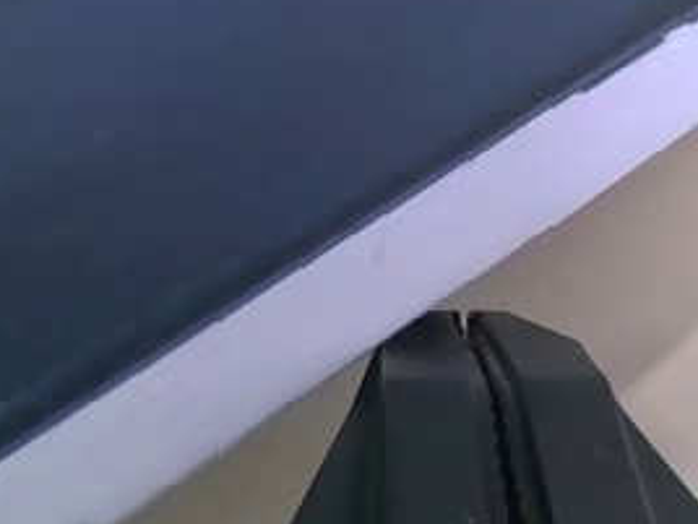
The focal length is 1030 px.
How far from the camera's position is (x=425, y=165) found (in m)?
0.088

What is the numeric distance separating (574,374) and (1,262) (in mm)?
46

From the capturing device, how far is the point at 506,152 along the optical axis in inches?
3.52

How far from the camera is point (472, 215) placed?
8.8cm

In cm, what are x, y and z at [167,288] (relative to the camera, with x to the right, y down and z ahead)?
(-1.5, 0.2, 8.3)

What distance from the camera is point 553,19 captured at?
9.2cm

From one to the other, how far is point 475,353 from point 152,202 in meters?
0.030

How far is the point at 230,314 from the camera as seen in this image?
8.4cm

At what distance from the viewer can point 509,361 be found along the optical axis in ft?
0.271

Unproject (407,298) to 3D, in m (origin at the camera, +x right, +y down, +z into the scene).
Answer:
(0.005, 0.003, 0.087)

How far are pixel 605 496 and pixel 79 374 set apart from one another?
4.1 centimetres

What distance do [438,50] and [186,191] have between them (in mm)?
25

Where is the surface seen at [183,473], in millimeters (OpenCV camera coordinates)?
(-13, 17, 83)

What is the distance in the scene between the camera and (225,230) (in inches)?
3.34

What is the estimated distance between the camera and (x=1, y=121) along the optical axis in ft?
0.275

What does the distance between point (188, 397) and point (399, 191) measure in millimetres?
24

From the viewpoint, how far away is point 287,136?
3.42 inches
